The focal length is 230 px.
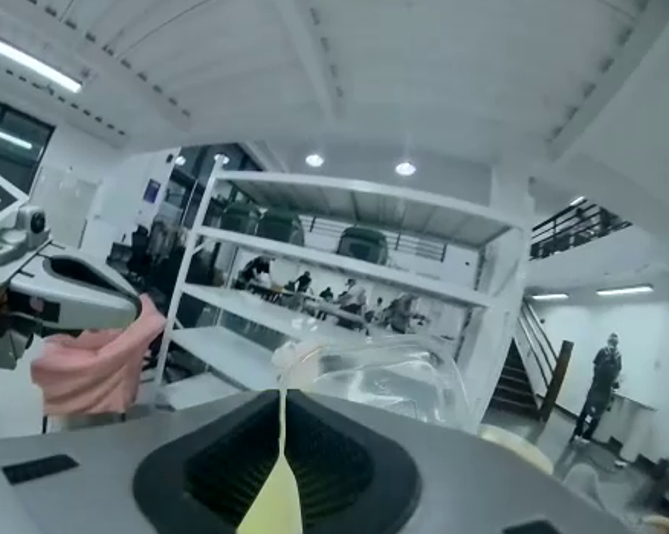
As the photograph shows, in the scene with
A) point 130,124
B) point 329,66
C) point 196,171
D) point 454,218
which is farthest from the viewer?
point 196,171

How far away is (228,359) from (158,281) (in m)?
2.461

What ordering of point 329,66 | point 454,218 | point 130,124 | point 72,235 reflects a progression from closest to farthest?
point 454,218
point 329,66
point 72,235
point 130,124

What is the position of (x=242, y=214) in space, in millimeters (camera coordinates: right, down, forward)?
(-644, -385, 1541)

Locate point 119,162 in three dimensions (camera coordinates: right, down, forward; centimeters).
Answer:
(-386.6, -208.5, 298.6)

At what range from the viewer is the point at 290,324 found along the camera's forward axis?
126.0cm

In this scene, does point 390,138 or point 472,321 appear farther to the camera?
point 390,138

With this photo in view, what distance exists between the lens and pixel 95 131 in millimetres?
2301

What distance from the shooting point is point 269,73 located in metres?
1.669

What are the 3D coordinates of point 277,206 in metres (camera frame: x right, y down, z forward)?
(-0.487, -0.535, 1.960)

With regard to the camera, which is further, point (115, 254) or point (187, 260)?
point (115, 254)

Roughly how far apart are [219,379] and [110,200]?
12.866 ft

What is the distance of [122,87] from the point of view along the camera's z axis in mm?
1468

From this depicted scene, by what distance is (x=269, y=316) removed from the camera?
128.2 cm

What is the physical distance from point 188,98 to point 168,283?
2.516 metres

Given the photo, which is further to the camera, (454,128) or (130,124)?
(130,124)

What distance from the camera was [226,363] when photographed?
4.310 ft

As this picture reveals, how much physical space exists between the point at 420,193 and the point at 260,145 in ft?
21.616

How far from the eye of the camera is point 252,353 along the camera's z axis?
1.645 m

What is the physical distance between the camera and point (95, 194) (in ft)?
8.348

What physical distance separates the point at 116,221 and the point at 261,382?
4379mm

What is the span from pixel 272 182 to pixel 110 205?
3980 millimetres

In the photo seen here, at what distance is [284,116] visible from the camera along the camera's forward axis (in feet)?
6.915
